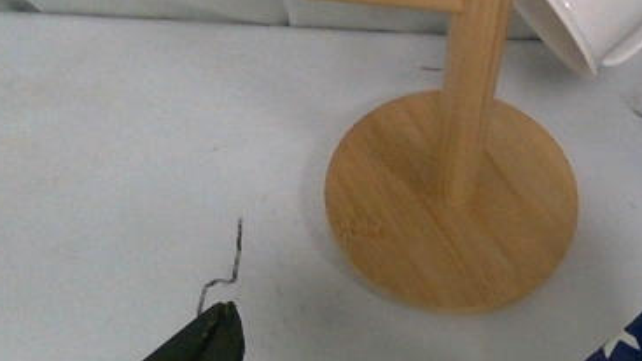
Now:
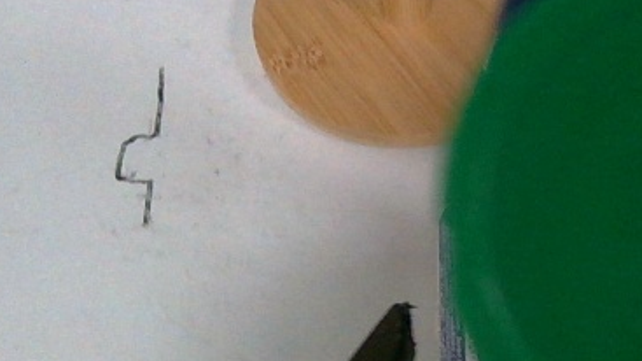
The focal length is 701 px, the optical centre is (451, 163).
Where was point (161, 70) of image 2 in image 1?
[240, 221]
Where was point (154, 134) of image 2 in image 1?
[232, 279]
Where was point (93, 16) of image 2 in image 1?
[183, 163]
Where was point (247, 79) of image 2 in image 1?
[314, 236]
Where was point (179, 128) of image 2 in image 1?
[253, 277]
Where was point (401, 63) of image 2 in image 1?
[448, 240]
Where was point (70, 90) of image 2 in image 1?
[161, 231]
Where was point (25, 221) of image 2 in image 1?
[116, 350]
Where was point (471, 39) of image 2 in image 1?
[508, 223]
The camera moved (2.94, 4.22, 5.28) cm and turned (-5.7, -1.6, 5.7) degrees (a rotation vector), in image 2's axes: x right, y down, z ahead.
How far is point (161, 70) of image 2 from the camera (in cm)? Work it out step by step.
In image 1: (240, 221)
Lens distortion: small
Corrected for the turn = (240, 221) rotated by (5.7, 1.6, -5.7) degrees = (265, 170)
Shift in x = 265 − 161 = 104 px
Pixels from centre = 265 − 451 = -186 px
Depth = (focal length × move right − pixels from centre × move ahead) ÷ shift = (701 × 2.94 − (-186) × 5.28) ÷ 104 = (2060.94 − (-982.08)) ÷ 104 = 3043.02 ÷ 104 = 29.3 cm
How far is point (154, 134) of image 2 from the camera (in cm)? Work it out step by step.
In image 1: (232, 279)
Lens distortion: small
Corrected for the turn = (232, 279) rotated by (5.7, 1.6, -5.7) degrees = (265, 227)
Shift in x = 265 − 154 = 111 px
Pixels from centre = 265 − 451 = -186 px
Depth = (focal length × move right − pixels from centre × move ahead) ÷ shift = (701 × 2.94 − (-186) × 5.28) ÷ 111 = (2060.94 − (-982.08)) ÷ 111 = 3043.02 ÷ 111 = 27.4 cm
